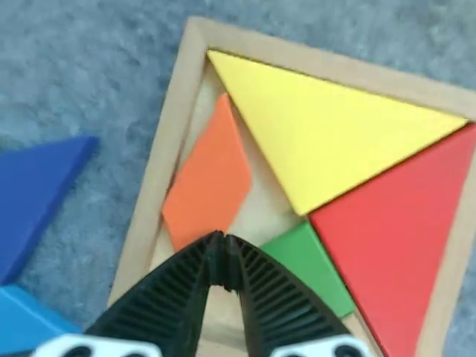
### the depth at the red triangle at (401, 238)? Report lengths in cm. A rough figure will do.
Depth: 12 centimetres.

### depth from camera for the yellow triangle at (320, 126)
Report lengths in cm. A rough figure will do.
Somewhere near 12 centimetres.

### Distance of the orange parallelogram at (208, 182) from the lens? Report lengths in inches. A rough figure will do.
Somewhere near 5 inches.

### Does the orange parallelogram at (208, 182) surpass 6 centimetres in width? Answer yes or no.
no

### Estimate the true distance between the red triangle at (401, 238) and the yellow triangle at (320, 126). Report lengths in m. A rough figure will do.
0.05 metres

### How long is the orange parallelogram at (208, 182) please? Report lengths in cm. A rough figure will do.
Maybe 5 centimetres.

